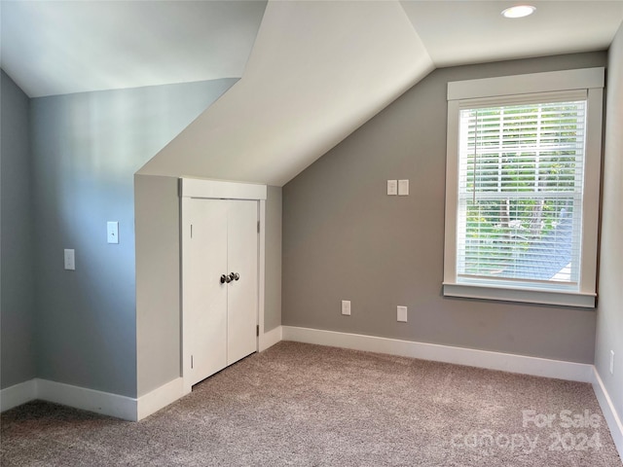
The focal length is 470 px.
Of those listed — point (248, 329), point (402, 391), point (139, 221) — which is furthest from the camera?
point (248, 329)

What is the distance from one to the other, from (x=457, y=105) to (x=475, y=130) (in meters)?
0.23

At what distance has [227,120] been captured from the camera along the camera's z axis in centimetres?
259

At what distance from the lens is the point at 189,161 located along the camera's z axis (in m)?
2.76

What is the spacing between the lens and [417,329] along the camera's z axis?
374cm

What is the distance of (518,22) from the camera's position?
8.82 feet

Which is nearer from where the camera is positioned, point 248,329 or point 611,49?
point 611,49

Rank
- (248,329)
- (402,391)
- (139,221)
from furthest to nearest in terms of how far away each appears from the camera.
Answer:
1. (248,329)
2. (402,391)
3. (139,221)

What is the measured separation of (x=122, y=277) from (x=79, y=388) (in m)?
0.77

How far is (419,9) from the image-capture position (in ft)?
8.12

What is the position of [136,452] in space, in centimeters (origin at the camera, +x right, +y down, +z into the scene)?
(-84, 106, 229)

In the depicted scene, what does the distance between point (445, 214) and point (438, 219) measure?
0.06 meters

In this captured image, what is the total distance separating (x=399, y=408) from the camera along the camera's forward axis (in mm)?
2822

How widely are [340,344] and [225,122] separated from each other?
2.21 metres

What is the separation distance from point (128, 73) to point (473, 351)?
2.97 m

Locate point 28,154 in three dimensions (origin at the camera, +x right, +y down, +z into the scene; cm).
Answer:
(-170, -48, 284)

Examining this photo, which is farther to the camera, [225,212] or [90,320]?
[225,212]

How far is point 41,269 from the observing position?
288 cm

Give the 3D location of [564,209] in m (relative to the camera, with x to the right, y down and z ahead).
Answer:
(1.75, -0.17, 3.29)

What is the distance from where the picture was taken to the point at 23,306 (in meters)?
2.86

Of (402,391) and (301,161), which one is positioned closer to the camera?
(402,391)

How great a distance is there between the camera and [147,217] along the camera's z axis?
2.65m

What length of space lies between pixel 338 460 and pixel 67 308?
1.79 meters
